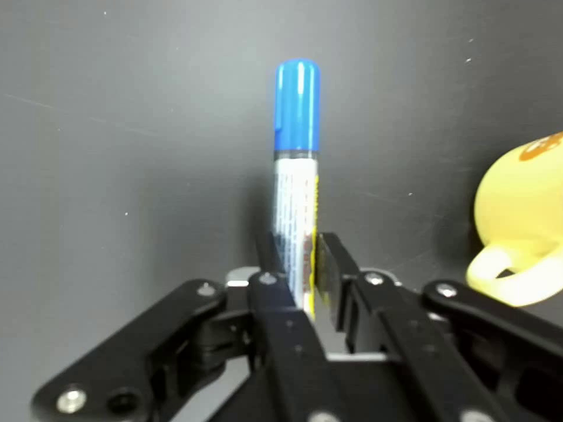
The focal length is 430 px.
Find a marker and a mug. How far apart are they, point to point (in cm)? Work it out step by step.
Marker: at (298, 72), depth ≈ 16.8 cm
Mug: at (535, 192), depth ≈ 21.8 cm
Difference across the image ≈ 13.7 cm
Depth difference = 21.8 − 16.8 = 5.0 cm
Total distance = √(difference across the image² + depth difference²) = √(13.7² + 5.0²) = 14.6 cm
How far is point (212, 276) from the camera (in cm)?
27.5
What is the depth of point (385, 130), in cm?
27.9
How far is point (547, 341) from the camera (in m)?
0.10
